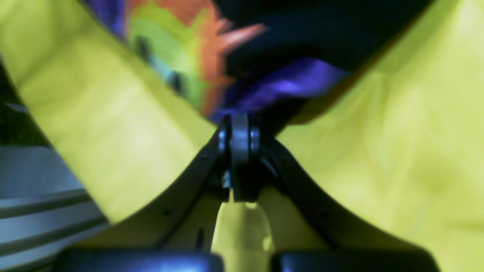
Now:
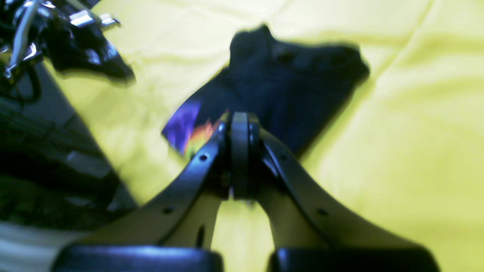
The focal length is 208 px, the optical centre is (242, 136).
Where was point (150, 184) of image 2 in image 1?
[78, 138]
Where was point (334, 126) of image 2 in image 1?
[413, 64]
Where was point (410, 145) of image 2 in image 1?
out of view
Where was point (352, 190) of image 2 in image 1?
[422, 183]
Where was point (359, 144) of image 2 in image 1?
[451, 103]
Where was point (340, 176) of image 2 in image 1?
[406, 158]
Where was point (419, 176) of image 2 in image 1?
out of view
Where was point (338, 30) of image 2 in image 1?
out of view
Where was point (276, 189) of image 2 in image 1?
on the gripper
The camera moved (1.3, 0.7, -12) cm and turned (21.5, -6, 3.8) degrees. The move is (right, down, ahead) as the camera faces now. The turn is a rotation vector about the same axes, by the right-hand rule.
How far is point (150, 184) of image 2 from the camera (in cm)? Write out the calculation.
In image 1: (78, 138)
Lens distortion: small
Corrected for the turn = (78, 138) rotated by (-21.5, 6, -3.8) degrees = (102, 228)
Disparity in x = 102 - 150 = -48 px
Pixels from centre = 102 - 242 = -140 px
Depth = (focal length * move right - pixels from centre * move ahead) / disparity = (208 * 1.3 - (-140) * (-12)) / (-48) = (270.4 - 1680) / (-48) = -1409.6 / (-48) = 29.4 cm
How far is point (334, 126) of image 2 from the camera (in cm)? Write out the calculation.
In image 1: (413, 64)
Lens distortion: small
Corrected for the turn = (413, 64) rotated by (-21.5, 6, -3.8) degrees = (436, 130)
Disparity in x = 436 - 334 = 102 px
Pixels from centre = 436 - 242 = 194 px
Depth = (focal length * move right - pixels from centre * move ahead) / disparity = (208 * 1.3 - 194 * (-12)) / 102 = (270.4 - (-2328)) / 102 = 2598.4 / 102 = 25.5 cm
